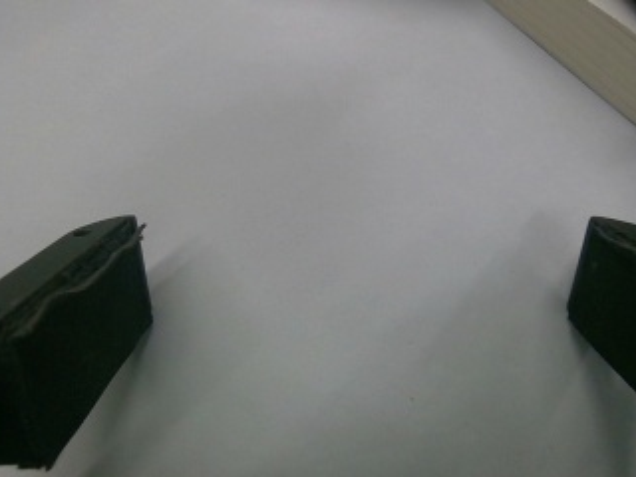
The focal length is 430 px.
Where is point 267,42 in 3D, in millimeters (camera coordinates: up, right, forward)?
(57, -15, 126)

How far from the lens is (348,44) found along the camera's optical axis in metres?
0.125

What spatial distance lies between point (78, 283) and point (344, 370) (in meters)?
0.053

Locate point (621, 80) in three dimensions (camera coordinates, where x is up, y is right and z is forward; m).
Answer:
(0.041, 0.078, 0.108)

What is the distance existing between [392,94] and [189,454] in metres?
0.100

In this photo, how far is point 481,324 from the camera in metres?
0.094

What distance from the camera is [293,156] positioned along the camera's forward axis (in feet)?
0.365

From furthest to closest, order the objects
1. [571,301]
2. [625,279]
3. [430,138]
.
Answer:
[430,138], [571,301], [625,279]

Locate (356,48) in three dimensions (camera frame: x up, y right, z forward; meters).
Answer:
(0.055, 0.011, 0.124)

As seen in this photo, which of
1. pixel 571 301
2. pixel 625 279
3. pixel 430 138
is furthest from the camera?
pixel 430 138

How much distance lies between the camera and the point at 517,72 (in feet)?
0.393

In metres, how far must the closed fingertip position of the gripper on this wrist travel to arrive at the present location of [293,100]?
0.045

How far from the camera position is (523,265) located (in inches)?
3.87

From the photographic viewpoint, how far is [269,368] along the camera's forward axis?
9.2cm

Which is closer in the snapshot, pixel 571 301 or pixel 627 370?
pixel 627 370

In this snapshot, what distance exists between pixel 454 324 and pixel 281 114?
7.0 centimetres

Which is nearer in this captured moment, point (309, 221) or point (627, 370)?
point (627, 370)

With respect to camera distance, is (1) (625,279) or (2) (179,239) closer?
(1) (625,279)

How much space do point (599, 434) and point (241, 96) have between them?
116 millimetres

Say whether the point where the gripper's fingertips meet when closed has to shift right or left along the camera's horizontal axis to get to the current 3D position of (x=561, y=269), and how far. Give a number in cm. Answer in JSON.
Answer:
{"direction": "right", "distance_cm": 4.3}

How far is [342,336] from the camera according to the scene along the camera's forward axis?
9.4cm

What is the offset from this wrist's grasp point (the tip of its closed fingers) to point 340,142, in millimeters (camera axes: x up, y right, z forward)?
(27, -7, 1)

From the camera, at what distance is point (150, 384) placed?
0.091m

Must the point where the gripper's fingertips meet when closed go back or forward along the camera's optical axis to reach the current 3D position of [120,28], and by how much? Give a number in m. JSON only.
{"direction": "forward", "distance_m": 0.019}

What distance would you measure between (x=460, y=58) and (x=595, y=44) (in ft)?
0.111

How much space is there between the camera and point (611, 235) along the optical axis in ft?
0.240
